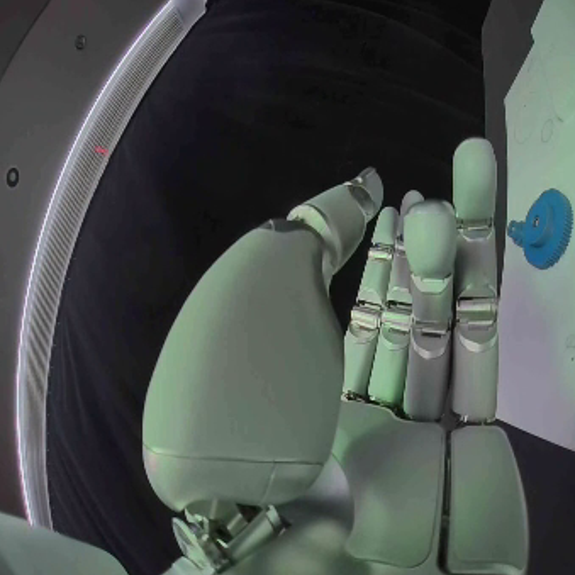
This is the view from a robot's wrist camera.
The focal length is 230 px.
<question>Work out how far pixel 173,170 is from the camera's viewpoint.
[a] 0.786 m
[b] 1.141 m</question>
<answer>a</answer>
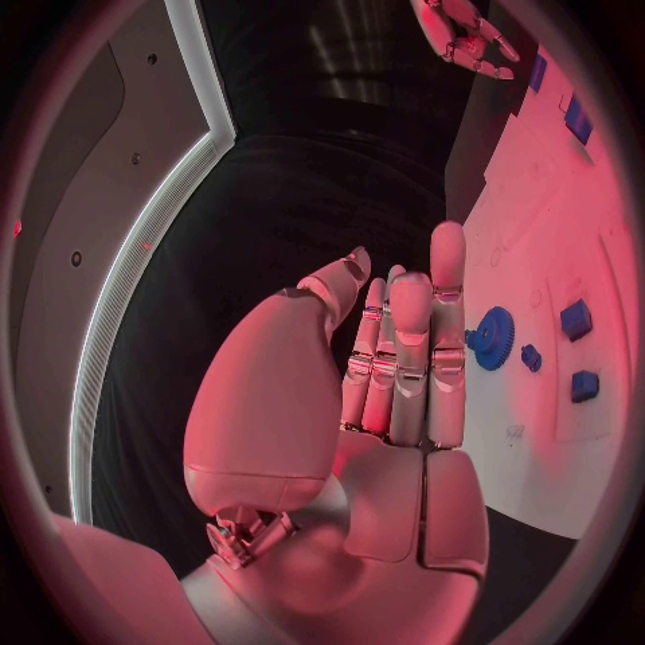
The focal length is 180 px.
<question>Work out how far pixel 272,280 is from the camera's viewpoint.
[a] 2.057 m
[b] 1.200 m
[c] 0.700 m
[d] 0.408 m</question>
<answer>c</answer>
